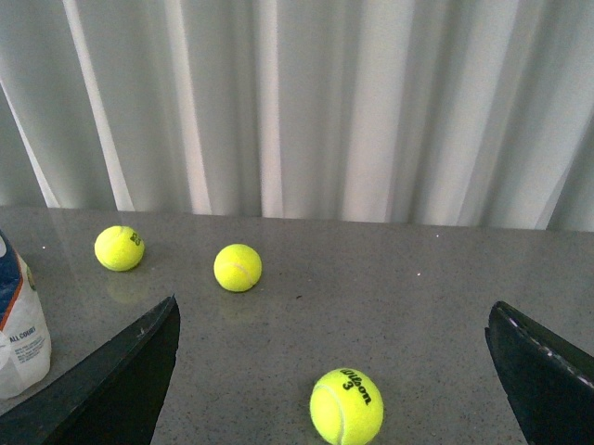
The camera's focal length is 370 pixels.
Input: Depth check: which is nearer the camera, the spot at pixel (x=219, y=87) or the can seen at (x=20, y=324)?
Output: can seen at (x=20, y=324)
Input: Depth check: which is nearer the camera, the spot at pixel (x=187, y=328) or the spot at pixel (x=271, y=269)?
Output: spot at pixel (x=187, y=328)
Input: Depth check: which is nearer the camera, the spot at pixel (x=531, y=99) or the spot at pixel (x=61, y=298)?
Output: spot at pixel (x=61, y=298)
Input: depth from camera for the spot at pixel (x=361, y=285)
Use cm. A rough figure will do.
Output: 55
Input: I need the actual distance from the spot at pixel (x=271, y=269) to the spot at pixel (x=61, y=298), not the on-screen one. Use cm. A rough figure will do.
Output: 30
